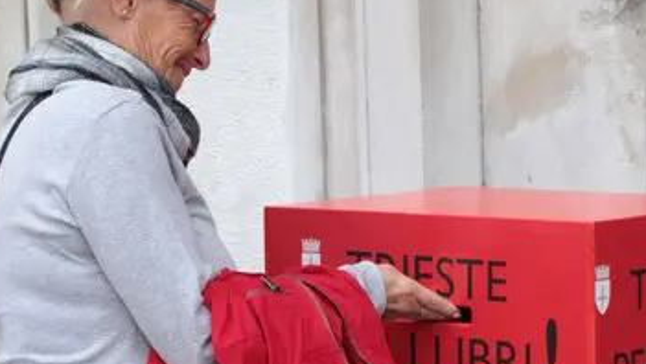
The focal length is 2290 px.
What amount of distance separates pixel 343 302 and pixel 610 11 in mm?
1433

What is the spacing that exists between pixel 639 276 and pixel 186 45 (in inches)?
28.2

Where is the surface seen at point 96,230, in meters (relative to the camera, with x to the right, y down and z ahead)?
(-0.30, 0.06, 3.04)

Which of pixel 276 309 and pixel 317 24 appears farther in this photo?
pixel 317 24

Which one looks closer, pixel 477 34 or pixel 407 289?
pixel 407 289

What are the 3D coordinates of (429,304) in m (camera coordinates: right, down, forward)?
(0.15, 0.17, 3.23)

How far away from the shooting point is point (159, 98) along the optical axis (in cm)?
322

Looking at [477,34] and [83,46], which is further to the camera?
[477,34]

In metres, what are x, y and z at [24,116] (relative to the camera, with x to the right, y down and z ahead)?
(-0.41, -0.09, 3.16)

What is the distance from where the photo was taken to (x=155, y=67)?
3.25m

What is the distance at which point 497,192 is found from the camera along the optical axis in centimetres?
372

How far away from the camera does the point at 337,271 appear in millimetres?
3195

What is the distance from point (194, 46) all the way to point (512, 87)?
4.51ft

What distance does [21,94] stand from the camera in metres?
3.17

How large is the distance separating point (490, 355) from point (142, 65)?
635 millimetres

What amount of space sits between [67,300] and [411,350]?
52 centimetres

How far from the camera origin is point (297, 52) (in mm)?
4754

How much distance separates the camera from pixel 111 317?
122 inches

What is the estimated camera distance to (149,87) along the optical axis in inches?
126

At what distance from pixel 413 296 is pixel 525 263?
0.18 metres

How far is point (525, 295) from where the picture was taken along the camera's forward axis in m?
3.16
